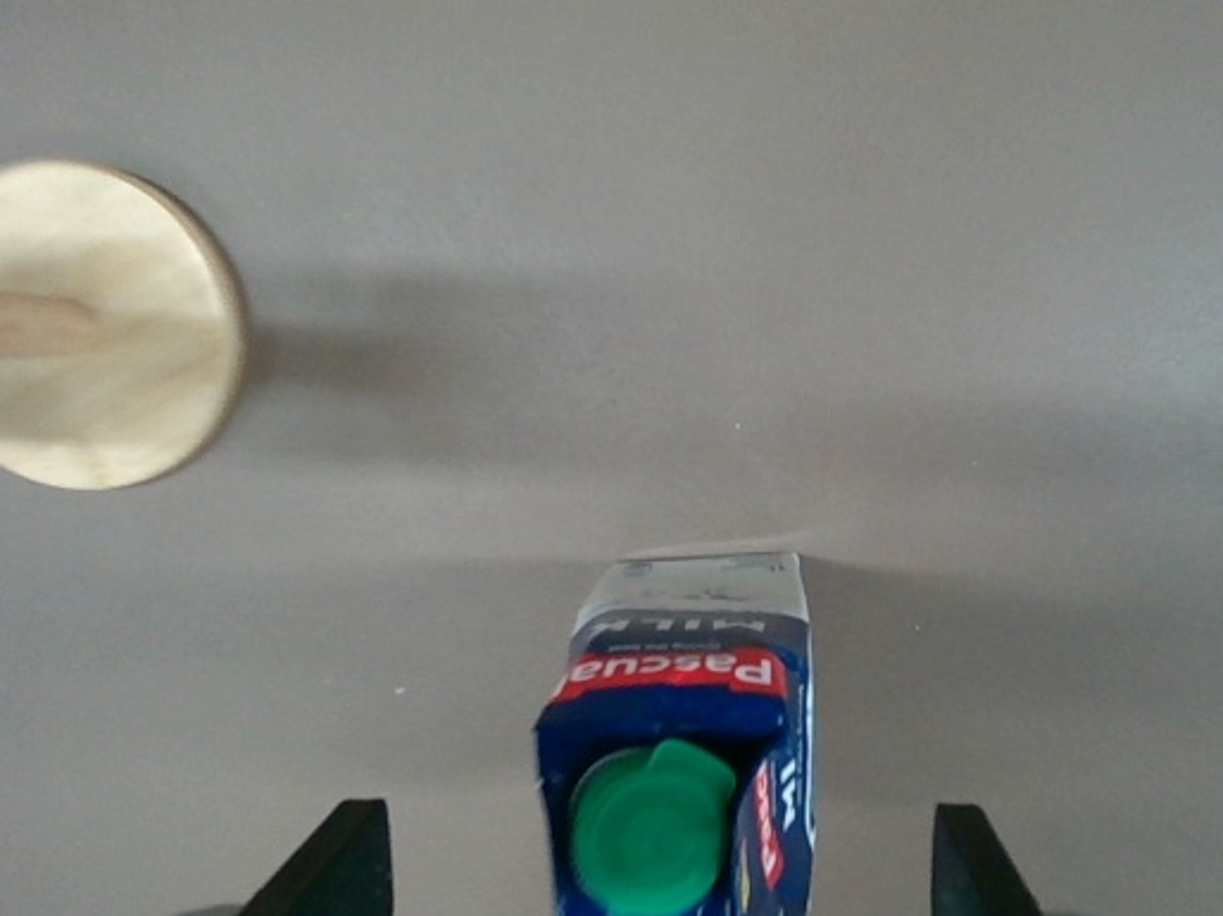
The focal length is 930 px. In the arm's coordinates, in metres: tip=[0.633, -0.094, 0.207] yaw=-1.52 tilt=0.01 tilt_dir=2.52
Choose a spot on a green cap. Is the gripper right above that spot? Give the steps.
Green cap: at (646, 829)
Spot straight below the gripper: (665, 830)
Offset right in the image ≈ -0.004 m
Offset up in the image ≈ 0.001 m
Image right, in the arm's axes = (cos(yaw), sin(yaw)) = (cos(-1.52), sin(-1.52)) = (0.051, -0.999)
Image up, in the arm's axes = (-sin(yaw), cos(yaw)) = (0.999, 0.051)
Move = offset right * image right + offset up * image up = -0.004 * (0.051, -0.999) + 0.001 * (0.999, 0.051) = (0.001, 0.004) m
Target = tip + move = (0.633, -0.094) + (0.001, 0.004) = (0.634, -0.090) m
Distance to move = sqrt(0.001^2 + 0.004^2) = 0.004 m
Lined up (within 0.02 m)? 0.004 < 0.02, so yes
